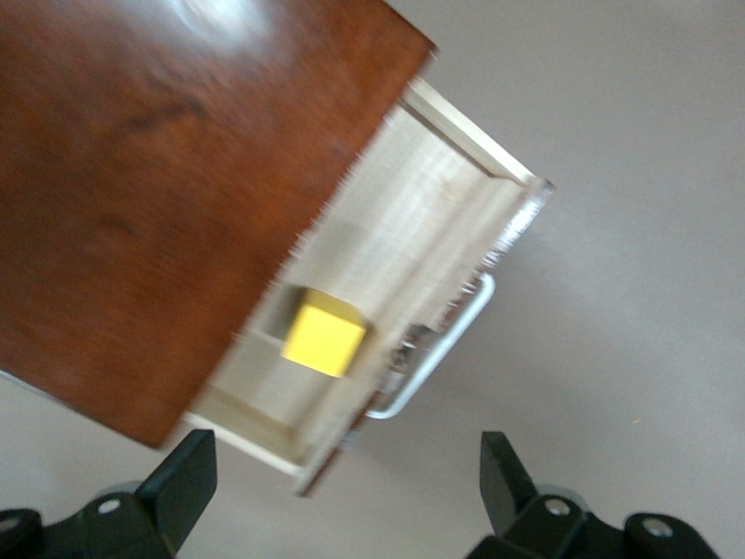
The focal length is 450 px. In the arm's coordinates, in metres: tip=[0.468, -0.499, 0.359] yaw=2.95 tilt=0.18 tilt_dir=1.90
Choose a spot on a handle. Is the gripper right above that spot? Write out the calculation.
Handle: pixel (435, 349)
Spot straight below the gripper: (338, 286)
Gap right in the image ≈ 0.076 m
Gap up in the image ≈ -0.040 m
Image right, in the arm's axes = (cos(yaw), sin(yaw)) = (cos(2.95), sin(2.95)) = (-0.982, 0.190)
Image up, in the arm's axes = (-sin(yaw), cos(yaw)) = (-0.190, -0.982)
Move = gap right · image right + gap up · image up = 0.076 · (-0.982, 0.190) + (-0.040) · (-0.190, -0.982) = (-0.067, 0.054) m
Goal = tip + move = (0.468, -0.499) + (-0.067, 0.054) = (0.401, -0.445) m
Length of the move = √((-0.067)² + 0.054²) = 0.086 m
Lined up (within 0.02 m)? 0.086 ≥ 0.02, so no
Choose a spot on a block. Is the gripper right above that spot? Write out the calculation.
Block: pixel (325, 334)
Spot straight below the gripper: (338, 286)
Gap right in the image ≈ -0.012 m
Gap up in the image ≈ -0.026 m
Image right, in the arm's axes = (cos(yaw), sin(yaw)) = (cos(2.95), sin(2.95)) = (-0.982, 0.190)
Image up, in the arm's axes = (-sin(yaw), cos(yaw)) = (-0.190, -0.982)
Move = gap right · image right + gap up · image up = -0.012 · (-0.982, 0.190) + (-0.026) · (-0.190, -0.982) = (0.017, 0.023) m
Goal = tip + move = (0.468, -0.499) + (0.017, 0.023) = (0.485, -0.476) m
Length of the move = √(0.017² + 0.023²) = 0.029 m
Lined up (within 0.02 m)? 0.029 ≥ 0.02, so no
